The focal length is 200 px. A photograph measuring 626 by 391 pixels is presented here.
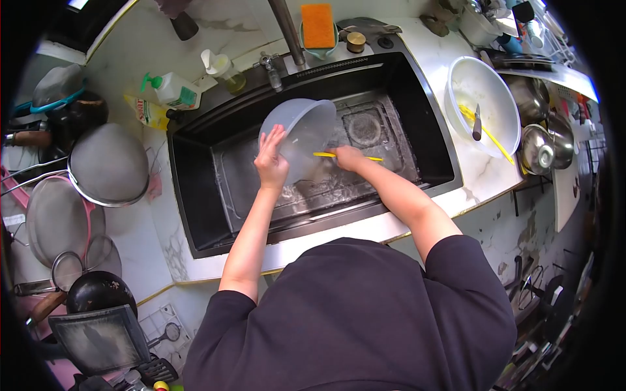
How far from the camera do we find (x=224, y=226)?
26.22 inches

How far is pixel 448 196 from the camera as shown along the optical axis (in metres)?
0.388

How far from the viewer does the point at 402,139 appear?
0.591 meters

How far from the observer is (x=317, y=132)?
584 millimetres

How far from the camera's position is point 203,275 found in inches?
19.62

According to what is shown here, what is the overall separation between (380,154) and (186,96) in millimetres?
603

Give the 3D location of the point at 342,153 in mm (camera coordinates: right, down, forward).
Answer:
(93, -117, 504)

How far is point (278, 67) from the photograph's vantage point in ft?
1.423

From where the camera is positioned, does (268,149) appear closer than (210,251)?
Yes

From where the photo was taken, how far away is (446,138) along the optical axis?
1.257ft

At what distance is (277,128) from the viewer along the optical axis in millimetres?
379

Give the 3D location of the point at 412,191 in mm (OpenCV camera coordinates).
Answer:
(198, -15, 336)

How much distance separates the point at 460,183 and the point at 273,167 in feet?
1.459

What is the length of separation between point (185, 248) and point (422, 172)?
0.782 metres

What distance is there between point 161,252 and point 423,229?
0.736m

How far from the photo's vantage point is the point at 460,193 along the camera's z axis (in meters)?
0.382

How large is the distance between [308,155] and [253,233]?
1.112 feet

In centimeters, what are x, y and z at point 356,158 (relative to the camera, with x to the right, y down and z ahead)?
(12.0, -9.8, 47.1)

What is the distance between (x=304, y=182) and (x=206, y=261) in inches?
15.37

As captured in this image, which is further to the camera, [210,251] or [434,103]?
[210,251]
